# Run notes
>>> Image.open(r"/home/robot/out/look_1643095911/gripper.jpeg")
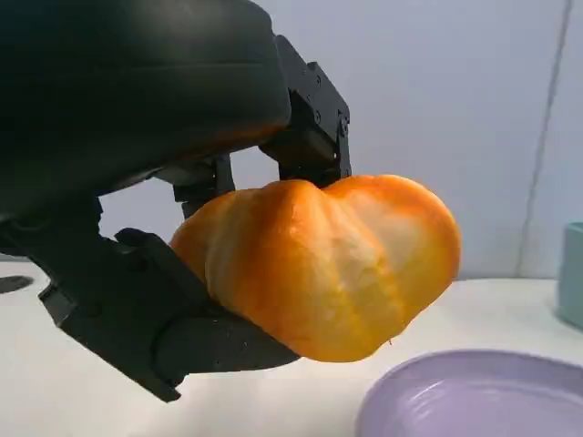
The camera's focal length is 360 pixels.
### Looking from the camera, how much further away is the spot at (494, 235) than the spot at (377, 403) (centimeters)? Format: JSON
{"value_cm": 23.4}

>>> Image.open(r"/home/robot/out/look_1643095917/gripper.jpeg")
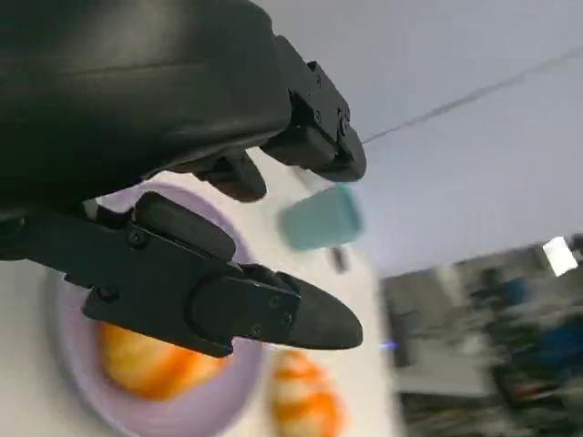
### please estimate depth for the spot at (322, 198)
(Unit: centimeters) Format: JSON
{"value_cm": 47.6}

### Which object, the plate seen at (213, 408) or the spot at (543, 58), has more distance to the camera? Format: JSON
{"value": "spot at (543, 58)"}

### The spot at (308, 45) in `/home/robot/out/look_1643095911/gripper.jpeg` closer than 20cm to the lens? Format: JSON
{"value": false}

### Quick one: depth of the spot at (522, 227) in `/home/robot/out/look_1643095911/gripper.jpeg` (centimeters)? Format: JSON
{"value_cm": 44.5}

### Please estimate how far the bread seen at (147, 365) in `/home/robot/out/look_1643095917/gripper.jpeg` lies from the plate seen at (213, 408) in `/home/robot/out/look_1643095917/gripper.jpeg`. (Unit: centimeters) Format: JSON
{"value_cm": 7.8}

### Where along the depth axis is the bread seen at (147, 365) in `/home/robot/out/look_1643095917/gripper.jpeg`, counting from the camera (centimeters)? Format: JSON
{"value_cm": 23.1}

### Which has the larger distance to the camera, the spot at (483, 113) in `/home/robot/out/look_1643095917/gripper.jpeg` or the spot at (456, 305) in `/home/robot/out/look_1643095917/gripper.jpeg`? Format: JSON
{"value": "spot at (456, 305) in `/home/robot/out/look_1643095917/gripper.jpeg`"}

